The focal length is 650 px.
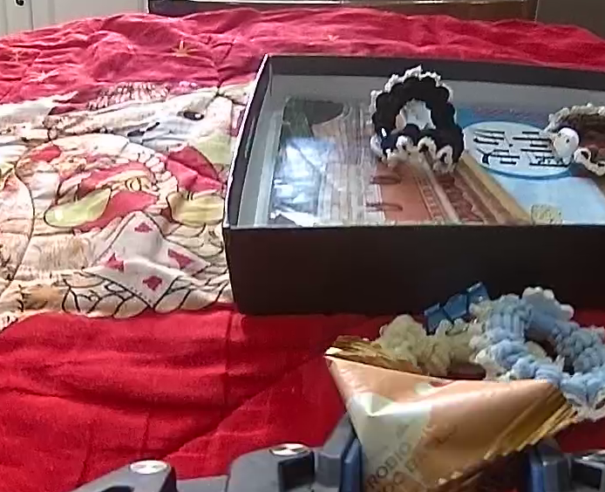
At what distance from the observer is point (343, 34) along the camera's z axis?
0.571 meters

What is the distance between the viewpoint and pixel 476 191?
330 millimetres

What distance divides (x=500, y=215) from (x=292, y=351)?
0.437ft

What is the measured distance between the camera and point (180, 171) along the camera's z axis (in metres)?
0.363

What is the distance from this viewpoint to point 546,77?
1.364 ft

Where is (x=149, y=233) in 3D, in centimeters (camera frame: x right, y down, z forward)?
(-7.2, -0.6, 29.7)

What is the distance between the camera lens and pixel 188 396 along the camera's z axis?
0.725 feet

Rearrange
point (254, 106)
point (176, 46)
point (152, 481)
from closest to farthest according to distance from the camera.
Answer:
1. point (152, 481)
2. point (254, 106)
3. point (176, 46)

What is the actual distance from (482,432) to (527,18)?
0.696 m

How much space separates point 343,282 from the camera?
24.9 cm

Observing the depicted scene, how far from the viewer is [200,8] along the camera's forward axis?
72.8 cm

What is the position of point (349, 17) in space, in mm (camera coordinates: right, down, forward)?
(39, -225, 613)

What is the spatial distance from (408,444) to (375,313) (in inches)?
5.26

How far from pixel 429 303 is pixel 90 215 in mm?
181

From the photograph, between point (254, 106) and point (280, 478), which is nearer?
point (280, 478)

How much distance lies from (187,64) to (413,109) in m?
0.228

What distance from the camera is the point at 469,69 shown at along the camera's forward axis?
16.40 inches

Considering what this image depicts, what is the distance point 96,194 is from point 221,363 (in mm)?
152

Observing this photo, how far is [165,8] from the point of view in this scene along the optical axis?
28.44 inches

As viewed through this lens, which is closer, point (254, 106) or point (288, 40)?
point (254, 106)

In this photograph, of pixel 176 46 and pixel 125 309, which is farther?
pixel 176 46

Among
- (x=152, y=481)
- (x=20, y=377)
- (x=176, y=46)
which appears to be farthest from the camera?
(x=176, y=46)

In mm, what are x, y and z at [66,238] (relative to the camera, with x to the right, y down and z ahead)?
(-118, -4, 307)
